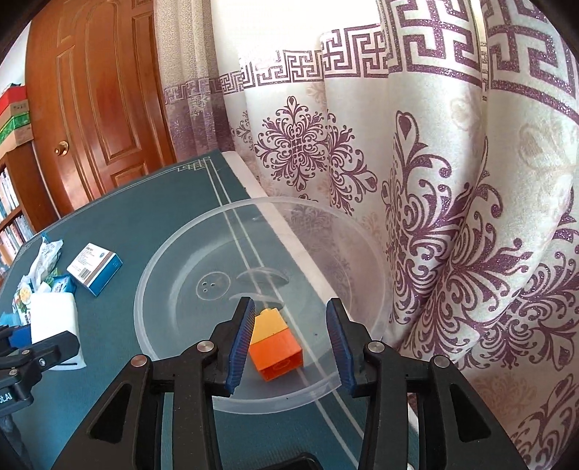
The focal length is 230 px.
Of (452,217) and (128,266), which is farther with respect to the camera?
(128,266)

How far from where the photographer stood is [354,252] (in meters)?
0.216

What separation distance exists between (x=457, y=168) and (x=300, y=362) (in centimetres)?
15.4

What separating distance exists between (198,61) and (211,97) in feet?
0.379

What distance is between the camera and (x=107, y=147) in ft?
2.395

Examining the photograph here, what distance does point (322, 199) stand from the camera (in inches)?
14.78

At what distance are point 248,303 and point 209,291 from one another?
116mm

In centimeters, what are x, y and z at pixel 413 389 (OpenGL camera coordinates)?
(4.6, -5.6, -6.0)

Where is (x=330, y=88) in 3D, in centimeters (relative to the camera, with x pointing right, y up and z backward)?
(3.8, 13.7, -17.8)

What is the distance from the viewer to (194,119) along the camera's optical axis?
505 mm

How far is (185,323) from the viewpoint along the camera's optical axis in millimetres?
182

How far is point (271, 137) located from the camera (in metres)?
0.295

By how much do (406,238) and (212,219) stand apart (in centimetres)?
21.0

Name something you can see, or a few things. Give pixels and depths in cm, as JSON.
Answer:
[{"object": "block", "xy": [276, 344], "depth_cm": 13.4}]

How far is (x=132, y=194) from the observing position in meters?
0.420

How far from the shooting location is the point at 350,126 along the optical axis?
0.602 ft

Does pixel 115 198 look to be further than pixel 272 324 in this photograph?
Yes

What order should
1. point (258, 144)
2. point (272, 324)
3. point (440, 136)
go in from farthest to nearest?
1. point (258, 144)
2. point (272, 324)
3. point (440, 136)
